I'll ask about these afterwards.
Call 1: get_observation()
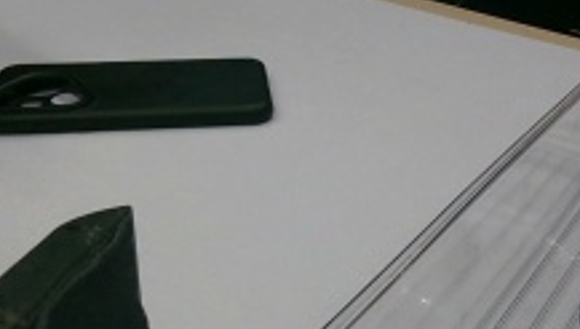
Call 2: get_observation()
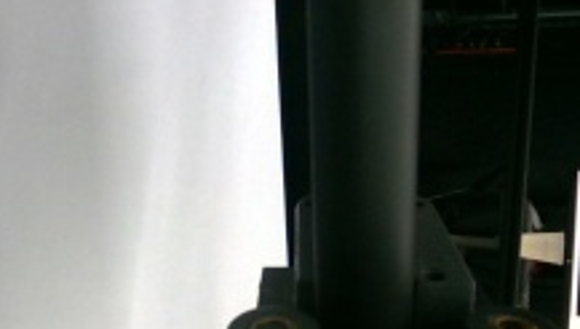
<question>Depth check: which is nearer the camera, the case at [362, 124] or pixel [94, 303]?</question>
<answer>The case at [362, 124]</answer>
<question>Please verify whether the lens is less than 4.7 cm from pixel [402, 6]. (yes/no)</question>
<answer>No</answer>
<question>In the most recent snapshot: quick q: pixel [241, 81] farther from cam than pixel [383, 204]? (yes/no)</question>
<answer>Yes</answer>
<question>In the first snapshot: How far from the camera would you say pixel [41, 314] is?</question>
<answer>6.2 cm</answer>
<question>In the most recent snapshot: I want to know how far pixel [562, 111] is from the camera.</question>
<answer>188.8 cm</answer>
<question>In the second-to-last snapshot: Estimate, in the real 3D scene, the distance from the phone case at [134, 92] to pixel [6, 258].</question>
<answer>13.7 cm</answer>
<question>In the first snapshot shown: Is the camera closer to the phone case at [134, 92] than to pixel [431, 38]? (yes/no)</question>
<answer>Yes</answer>
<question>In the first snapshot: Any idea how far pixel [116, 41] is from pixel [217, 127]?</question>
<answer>15.8 cm</answer>
